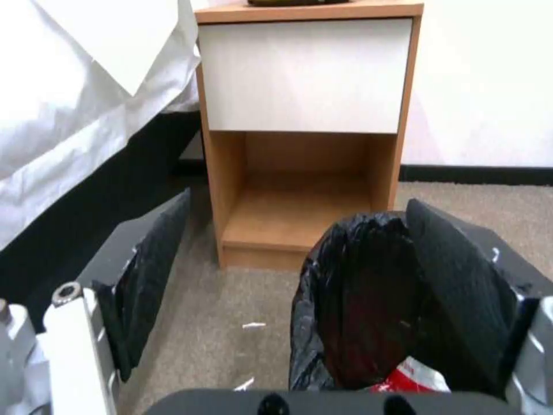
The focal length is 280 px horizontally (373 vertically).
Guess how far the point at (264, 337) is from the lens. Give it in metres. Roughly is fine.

About 0.58 metres.

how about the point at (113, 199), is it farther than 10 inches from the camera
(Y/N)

Y

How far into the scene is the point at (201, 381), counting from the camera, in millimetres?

Depth: 519 millimetres.

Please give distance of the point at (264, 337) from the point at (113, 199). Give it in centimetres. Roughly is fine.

Around 34 centimetres, point to point.

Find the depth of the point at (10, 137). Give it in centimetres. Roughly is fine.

It's roughly 23 centimetres from the lens.

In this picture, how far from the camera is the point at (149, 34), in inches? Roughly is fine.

It's 12 inches away.

